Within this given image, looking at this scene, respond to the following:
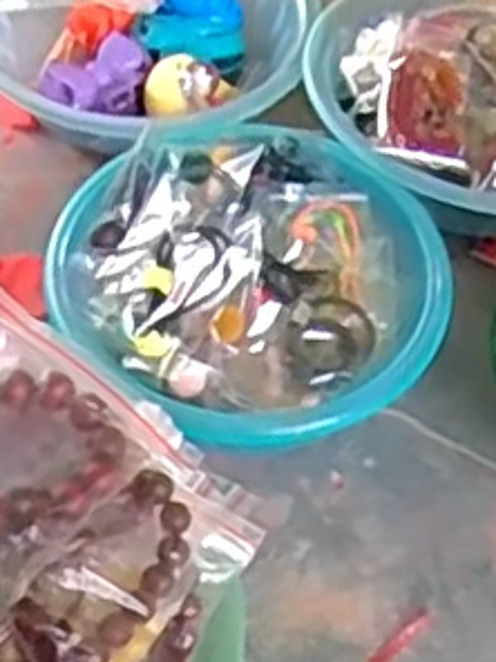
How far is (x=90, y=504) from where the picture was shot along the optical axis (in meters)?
0.506

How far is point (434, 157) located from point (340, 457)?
0.189 metres

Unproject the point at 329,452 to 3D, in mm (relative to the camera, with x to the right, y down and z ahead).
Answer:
(48, 72, 735)

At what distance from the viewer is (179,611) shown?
54.9 centimetres

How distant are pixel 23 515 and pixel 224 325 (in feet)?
0.683

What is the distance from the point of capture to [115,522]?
0.534 m

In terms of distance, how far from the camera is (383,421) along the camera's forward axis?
74.6 cm

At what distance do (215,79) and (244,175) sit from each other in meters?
0.147

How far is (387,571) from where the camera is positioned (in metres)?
0.685

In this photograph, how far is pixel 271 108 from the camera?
0.827 metres

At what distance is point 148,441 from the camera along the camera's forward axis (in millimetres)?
551

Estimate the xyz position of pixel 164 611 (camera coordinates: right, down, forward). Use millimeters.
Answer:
(-36, 122, 535)

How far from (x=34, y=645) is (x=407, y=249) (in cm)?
34.0

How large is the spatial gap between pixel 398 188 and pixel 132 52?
0.223 m

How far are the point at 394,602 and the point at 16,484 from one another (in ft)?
0.849

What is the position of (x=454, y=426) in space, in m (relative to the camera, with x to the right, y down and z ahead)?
(0.123, 0.057, 0.754)

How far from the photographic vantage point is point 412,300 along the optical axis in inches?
27.94

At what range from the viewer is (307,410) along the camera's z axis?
0.673 metres
